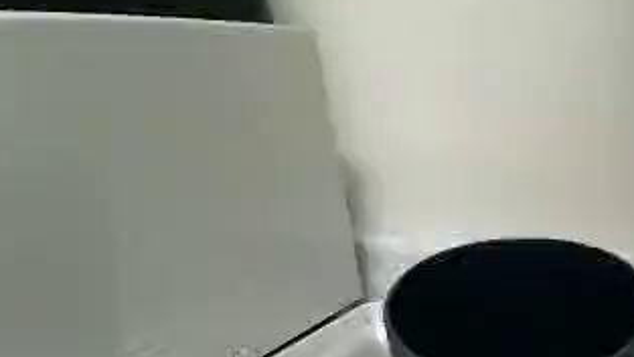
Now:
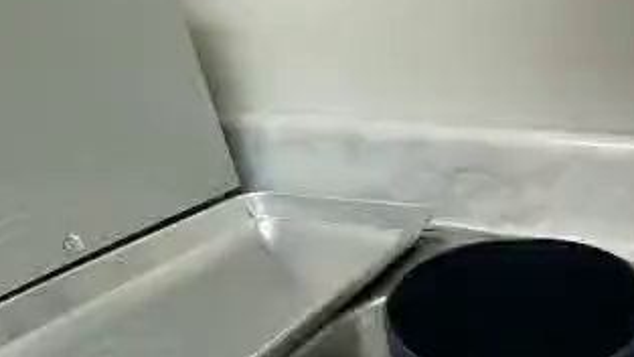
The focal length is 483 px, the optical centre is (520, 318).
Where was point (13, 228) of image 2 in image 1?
[200, 347]
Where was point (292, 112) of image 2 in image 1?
[411, 234]
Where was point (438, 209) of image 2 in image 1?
hidden
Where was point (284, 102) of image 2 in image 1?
[405, 225]
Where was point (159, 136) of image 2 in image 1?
[309, 262]
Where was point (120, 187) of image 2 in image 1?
[277, 306]
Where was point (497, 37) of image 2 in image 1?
[600, 188]
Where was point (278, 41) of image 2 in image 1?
[407, 179]
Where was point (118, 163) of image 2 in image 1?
[279, 287]
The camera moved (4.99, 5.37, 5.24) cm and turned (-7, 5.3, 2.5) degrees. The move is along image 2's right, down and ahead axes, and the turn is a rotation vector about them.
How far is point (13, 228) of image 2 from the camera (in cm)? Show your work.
In image 1: (200, 347)
Lens distortion: too large to triangulate
Depth by eye ≈ 33.8 cm
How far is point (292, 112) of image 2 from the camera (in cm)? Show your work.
In image 1: (411, 234)
Lens distortion: small
Corrected for the turn = (411, 234) rotated by (7, -5.3, -2.5) degrees = (354, 175)
Parallax in y = 175 - 112 = 63 px
Pixels from centre = 175 - 318 = -143 px
Depth = (focal length · move down - pixels from centre · move ahead) / parallax = (483 · 5.37 - (-143) · 5.24) / 63 = (2593.71 - (-749.32)) / 63 = 3343.03 / 63 = 53.1 cm
